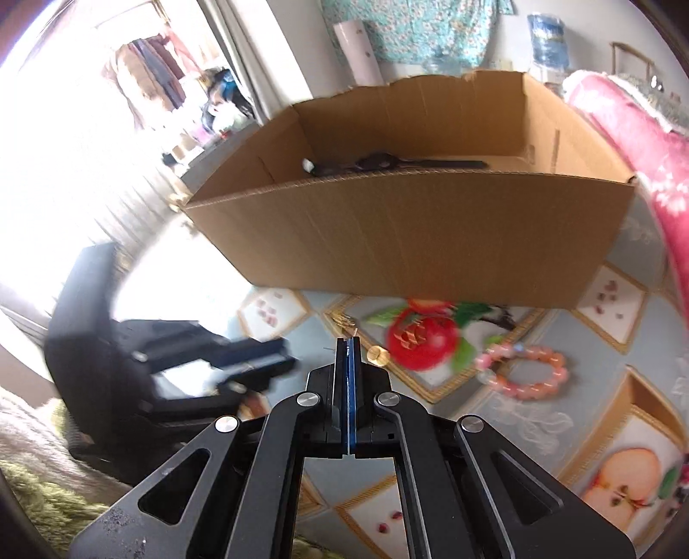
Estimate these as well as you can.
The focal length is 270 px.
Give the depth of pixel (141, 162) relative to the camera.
about 159.1 cm
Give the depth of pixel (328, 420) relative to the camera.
about 7.2 cm
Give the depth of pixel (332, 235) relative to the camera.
about 14.1 cm
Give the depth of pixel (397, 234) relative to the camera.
about 12.5 cm
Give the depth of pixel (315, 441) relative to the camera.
about 6.5 cm
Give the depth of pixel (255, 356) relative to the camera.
about 16.2 cm
